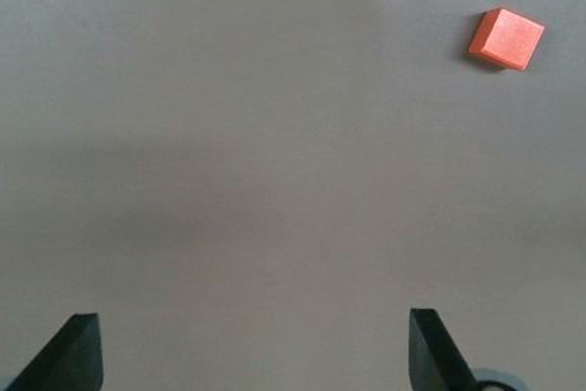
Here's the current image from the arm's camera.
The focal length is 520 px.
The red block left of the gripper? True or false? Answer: false
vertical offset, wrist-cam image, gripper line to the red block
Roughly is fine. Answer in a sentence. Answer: That's 117 millimeters up, gripper frame.
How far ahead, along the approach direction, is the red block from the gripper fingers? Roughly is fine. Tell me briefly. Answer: 370 millimeters more.
